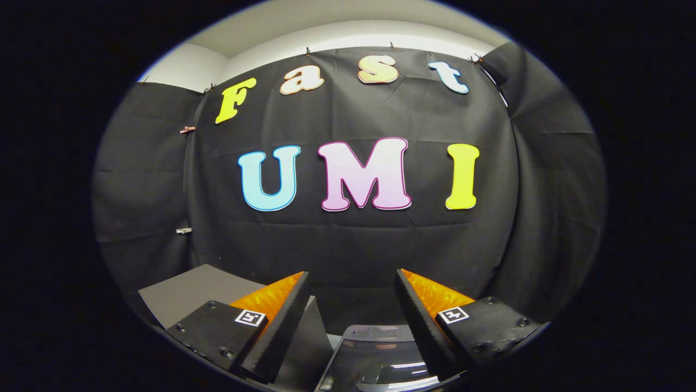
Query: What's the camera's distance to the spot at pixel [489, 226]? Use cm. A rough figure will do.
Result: Roughly 47 centimetres.
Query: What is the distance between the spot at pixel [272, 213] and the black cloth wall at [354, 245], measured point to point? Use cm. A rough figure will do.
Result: Roughly 30 centimetres.
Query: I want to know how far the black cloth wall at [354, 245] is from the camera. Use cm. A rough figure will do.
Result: Roughly 55 centimetres.
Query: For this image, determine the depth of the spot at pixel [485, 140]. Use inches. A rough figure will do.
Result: Roughly 17 inches.
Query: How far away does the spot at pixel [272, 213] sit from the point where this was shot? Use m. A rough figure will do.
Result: Roughly 0.57 metres.
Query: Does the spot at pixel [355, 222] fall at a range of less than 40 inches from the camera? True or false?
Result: True.
